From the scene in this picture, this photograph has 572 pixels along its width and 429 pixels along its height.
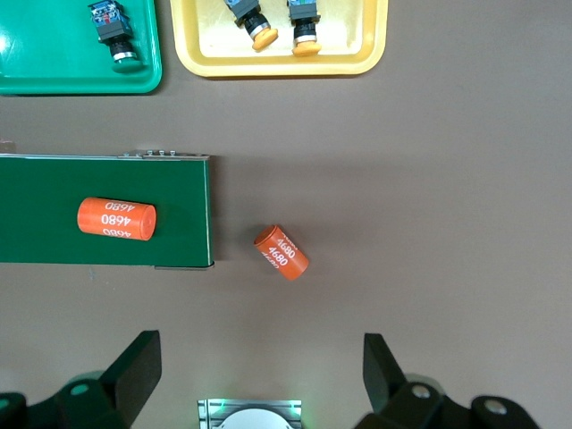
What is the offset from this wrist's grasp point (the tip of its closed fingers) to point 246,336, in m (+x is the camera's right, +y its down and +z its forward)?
(-0.063, 0.150, 0.438)

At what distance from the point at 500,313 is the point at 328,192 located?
14.47 inches

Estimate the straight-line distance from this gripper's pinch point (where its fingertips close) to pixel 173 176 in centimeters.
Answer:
33.3

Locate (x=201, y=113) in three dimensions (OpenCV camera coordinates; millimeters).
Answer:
(-121, -144, 482)

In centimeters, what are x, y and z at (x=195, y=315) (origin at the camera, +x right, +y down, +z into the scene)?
(-15.8, 16.9, 58.8)

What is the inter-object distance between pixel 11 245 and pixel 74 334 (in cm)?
21.5

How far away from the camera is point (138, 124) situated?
1.600 ft

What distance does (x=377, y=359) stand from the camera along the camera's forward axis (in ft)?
0.410

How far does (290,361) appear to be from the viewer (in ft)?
2.029

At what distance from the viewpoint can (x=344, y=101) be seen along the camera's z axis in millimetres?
477

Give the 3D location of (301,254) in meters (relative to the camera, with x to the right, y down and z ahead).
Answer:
(0.020, 0.058, 0.525)

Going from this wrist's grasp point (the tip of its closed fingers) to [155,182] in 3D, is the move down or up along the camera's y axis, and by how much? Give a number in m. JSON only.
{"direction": "up", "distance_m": 0.103}

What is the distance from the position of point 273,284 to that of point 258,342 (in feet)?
0.390

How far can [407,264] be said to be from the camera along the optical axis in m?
0.556

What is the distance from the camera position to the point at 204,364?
622mm

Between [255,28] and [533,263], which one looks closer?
[255,28]

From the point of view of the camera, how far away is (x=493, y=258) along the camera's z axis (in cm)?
55.2

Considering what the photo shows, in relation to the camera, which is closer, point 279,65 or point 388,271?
point 279,65

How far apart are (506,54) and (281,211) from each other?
0.372 meters

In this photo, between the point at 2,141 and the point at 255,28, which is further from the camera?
the point at 2,141

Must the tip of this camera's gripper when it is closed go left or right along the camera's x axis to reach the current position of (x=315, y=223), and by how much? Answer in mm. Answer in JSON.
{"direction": "right", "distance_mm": 52}

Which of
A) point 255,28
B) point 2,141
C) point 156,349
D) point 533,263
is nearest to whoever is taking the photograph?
point 156,349

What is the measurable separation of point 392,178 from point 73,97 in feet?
1.531

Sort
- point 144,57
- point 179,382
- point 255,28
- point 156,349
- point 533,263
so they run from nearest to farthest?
point 156,349 → point 255,28 → point 144,57 → point 533,263 → point 179,382

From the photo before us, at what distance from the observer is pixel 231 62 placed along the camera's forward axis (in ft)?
1.483

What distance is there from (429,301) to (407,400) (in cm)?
52.5

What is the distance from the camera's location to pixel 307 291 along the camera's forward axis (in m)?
0.573
